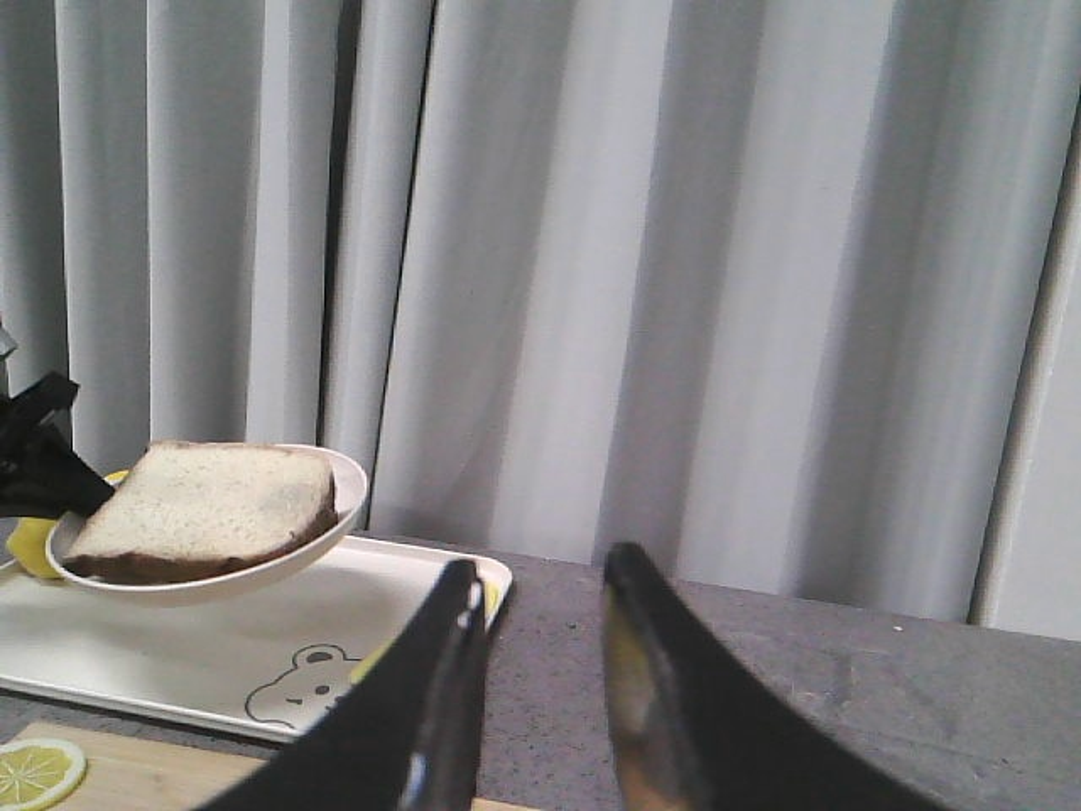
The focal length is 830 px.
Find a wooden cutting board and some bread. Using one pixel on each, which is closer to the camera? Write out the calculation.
Wooden cutting board: pixel (132, 776), depth ≈ 42.8 cm
Bread: pixel (215, 507), depth ≈ 51.5 cm
Compare the depths: 42.8 < 51.5
Closer: wooden cutting board
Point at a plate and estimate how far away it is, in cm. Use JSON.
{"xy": [350, 480], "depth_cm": 55.7}
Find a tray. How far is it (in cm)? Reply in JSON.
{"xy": [254, 663], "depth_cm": 55.6}
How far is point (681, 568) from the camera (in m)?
0.795
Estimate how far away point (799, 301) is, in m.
0.701
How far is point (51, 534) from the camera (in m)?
0.511
